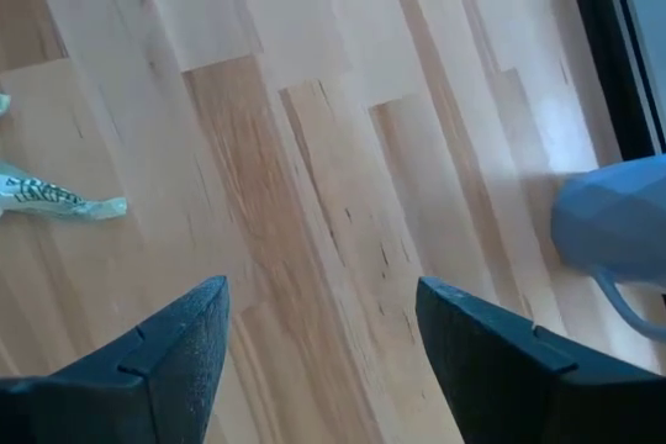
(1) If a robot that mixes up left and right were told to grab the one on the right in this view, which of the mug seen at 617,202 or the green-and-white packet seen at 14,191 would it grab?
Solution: The green-and-white packet
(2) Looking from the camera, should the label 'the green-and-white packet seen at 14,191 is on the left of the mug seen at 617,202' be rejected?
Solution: No
